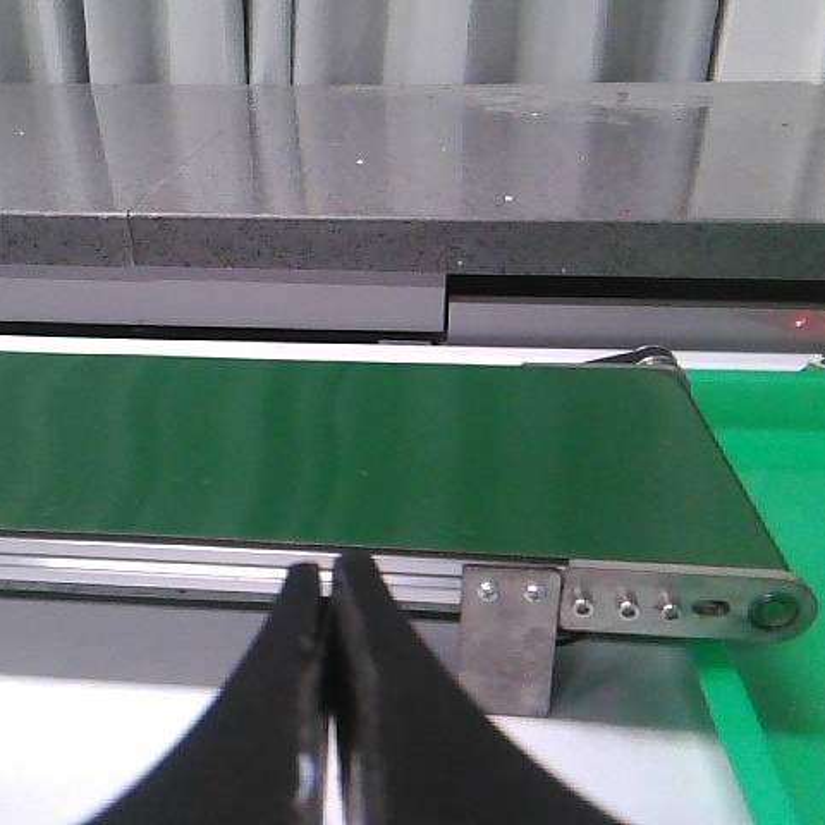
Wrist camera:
if the hand moves 10 inches straight ahead, does it still fall short of the metal bracket
Return a boolean.
Answer:
False
Sideways adjustment for the metal bracket?
Answer:
Right 2.4 inches.
